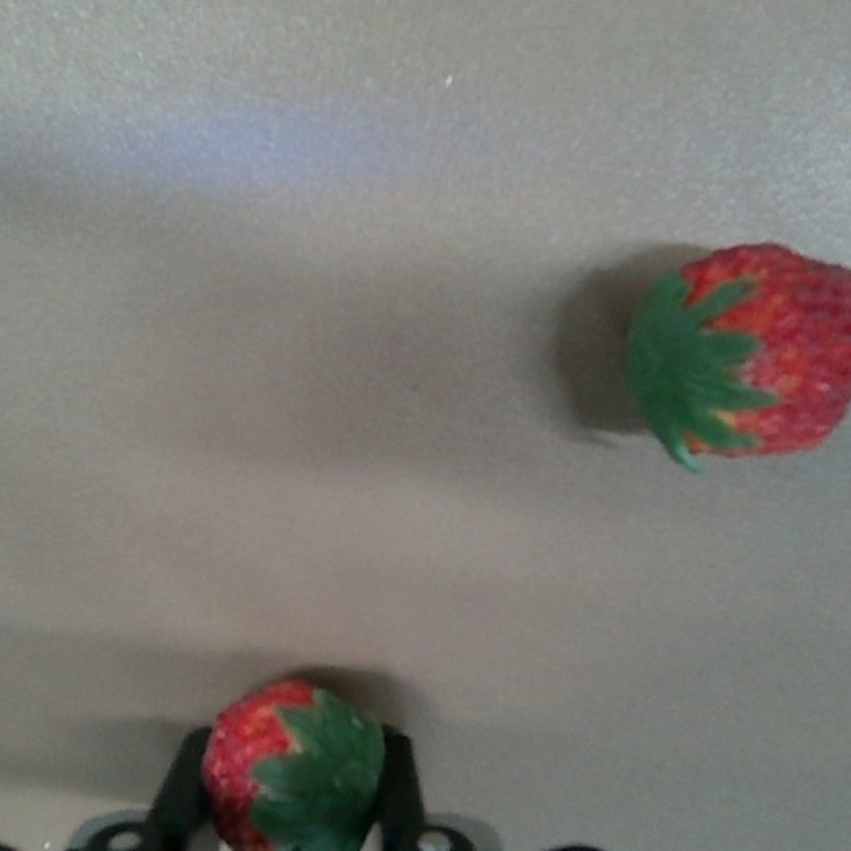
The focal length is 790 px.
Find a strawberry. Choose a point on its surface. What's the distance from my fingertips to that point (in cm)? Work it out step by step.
Where the fingertips would meet: pixel (302, 782), depth ≈ 16.4 cm
Strawberry: pixel (295, 778), depth ≈ 12.9 cm
Ahead = object depth - fingertip depth = 12.9 - 16.4 = -3.5 cm
Right of the fingertips ≈ 0.1 cm
Down from the fingertips ≈ -1.3 cm
Total distance = √(ahead² + right² + down²) = √((-3.5)² + 0.1² + (-1.3)²) = 3.7 cm
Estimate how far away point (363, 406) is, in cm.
13.2
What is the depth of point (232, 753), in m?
0.132
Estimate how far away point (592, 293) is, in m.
0.126
